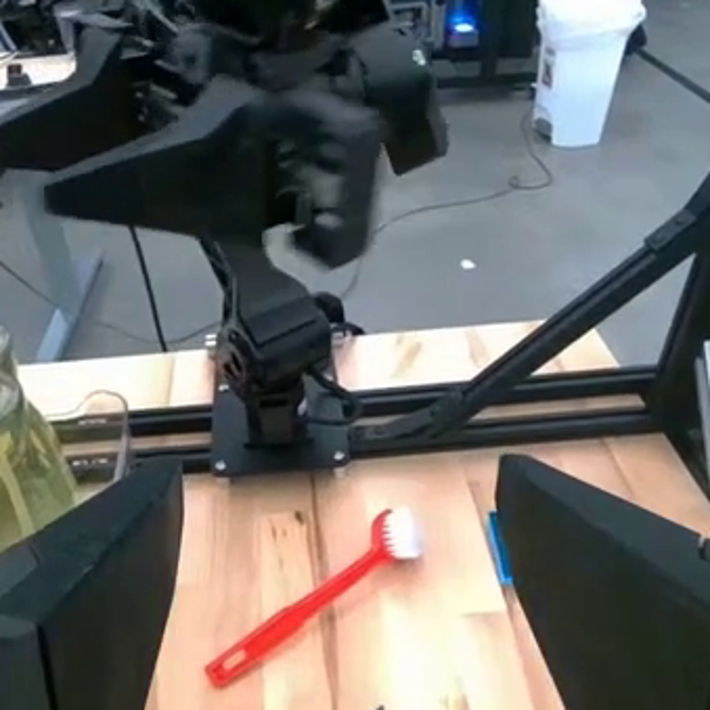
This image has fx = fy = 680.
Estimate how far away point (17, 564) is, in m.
0.069
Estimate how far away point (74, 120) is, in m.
0.274
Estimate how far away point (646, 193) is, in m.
2.807
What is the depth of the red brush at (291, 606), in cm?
51.6
